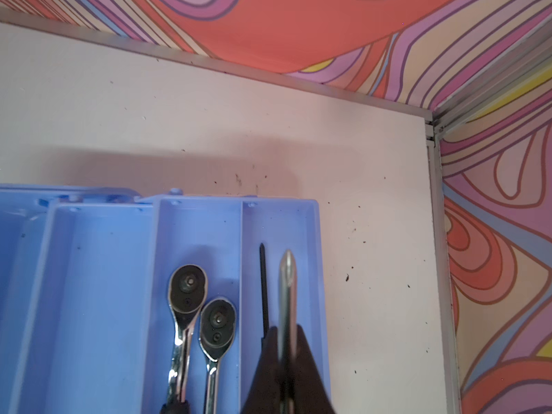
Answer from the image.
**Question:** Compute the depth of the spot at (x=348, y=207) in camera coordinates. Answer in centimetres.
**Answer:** 33.3 centimetres.

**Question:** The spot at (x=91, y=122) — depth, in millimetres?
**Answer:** 304 millimetres.

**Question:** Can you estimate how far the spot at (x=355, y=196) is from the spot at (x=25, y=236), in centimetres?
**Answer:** 40.1 centimetres.

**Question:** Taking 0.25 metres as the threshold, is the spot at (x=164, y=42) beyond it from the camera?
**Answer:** Yes.

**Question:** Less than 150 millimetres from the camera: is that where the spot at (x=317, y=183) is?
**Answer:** No.

